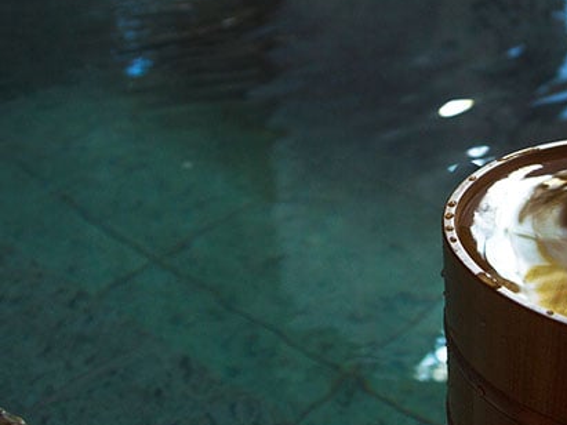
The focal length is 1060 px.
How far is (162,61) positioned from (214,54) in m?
0.16

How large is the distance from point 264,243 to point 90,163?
1.86 ft

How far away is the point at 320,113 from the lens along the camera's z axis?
2759 mm

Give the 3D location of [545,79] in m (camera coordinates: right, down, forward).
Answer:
(0.73, -0.37, 2.89)

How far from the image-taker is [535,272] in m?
0.93

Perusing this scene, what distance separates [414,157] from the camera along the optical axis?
2511 millimetres

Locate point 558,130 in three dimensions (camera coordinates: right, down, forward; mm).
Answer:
(684, -204, 2600)

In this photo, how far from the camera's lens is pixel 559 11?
333 centimetres

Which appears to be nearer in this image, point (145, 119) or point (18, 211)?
point (18, 211)

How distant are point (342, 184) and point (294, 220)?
0.20 meters

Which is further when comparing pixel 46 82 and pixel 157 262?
pixel 46 82

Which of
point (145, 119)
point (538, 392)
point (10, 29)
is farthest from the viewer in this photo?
point (10, 29)

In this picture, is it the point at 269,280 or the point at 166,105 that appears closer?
the point at 269,280

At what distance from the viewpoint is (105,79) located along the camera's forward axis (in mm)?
3001

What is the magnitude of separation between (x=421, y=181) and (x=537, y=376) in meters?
1.57

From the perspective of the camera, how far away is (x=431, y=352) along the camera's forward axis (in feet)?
6.05

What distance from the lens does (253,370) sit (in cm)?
181

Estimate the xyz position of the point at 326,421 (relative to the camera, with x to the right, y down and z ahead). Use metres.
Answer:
(0.07, 0.33, 1.69)

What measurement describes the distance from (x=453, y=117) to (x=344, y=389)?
112 centimetres

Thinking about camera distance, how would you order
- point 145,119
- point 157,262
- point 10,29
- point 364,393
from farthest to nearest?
point 10,29, point 145,119, point 157,262, point 364,393

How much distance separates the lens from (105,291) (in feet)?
6.63

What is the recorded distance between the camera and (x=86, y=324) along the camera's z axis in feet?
6.28

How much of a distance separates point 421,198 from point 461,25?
1.14m
